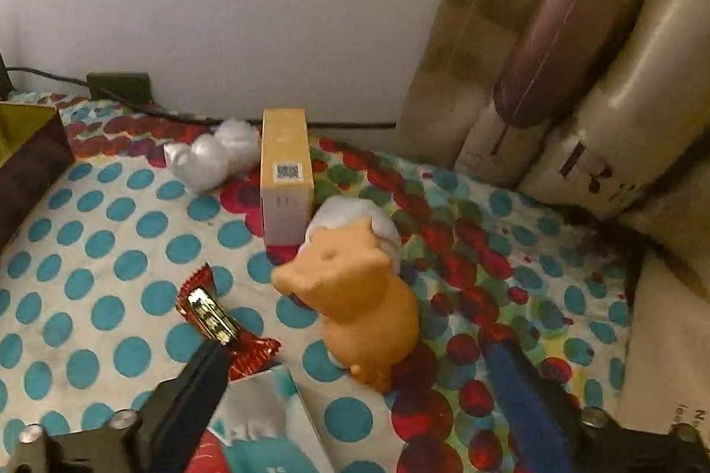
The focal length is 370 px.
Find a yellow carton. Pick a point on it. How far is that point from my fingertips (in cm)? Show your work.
Where the fingertips would meet: at (363, 345), depth ~ 12.9 cm
Yellow carton: at (287, 187), depth ~ 19.6 cm
Forward = object depth - fingertip depth = 19.6 - 12.9 = 6.7 cm
Right of the fingertips ~ -4.1 cm
Down from the fingertips ~ -6.8 cm
Straight-line distance = sqrt(forward**2 + right**2 + down**2) = sqrt(6.7**2 + (-4.1)**2 + (-6.8)**2) = 10.4 cm
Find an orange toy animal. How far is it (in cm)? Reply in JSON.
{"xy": [343, 276], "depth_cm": 14.3}
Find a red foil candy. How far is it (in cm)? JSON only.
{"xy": [198, 305], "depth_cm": 17.5}
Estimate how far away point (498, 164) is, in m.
0.273
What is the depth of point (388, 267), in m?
0.148
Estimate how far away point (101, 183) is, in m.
0.237
